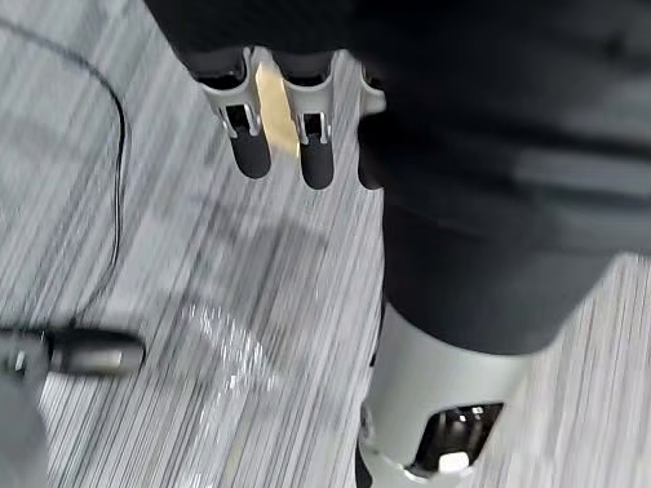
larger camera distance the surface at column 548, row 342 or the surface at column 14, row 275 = surface at column 14, row 275
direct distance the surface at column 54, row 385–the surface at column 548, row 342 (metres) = 0.701
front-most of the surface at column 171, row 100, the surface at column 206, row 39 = surface at column 206, row 39
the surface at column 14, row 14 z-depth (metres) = 0.674
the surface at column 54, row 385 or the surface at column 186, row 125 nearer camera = surface at column 54, row 385
